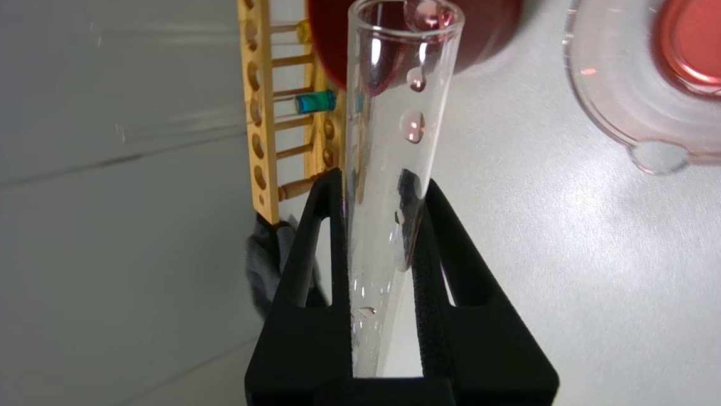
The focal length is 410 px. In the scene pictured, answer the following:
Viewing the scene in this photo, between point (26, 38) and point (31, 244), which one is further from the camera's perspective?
point (31, 244)

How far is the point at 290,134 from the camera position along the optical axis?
1.563 ft

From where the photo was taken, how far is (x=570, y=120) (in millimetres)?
216

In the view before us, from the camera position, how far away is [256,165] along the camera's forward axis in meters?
0.353

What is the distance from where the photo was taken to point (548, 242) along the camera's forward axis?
0.812 ft

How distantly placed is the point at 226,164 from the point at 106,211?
0.531 ft

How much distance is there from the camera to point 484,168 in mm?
269

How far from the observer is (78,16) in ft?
1.244

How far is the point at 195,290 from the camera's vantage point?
0.645 metres

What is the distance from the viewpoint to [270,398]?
6.7 cm

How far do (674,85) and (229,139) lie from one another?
491 millimetres

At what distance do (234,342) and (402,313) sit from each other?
500mm

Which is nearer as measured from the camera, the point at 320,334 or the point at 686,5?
the point at 320,334

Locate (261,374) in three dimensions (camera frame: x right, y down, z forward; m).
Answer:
(-0.017, 0.029, 0.068)

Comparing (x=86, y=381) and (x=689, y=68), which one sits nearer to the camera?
(x=689, y=68)

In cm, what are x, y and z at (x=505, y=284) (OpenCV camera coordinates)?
(9.9, 5.6, 28.3)

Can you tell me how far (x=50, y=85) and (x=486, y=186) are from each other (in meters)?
0.432
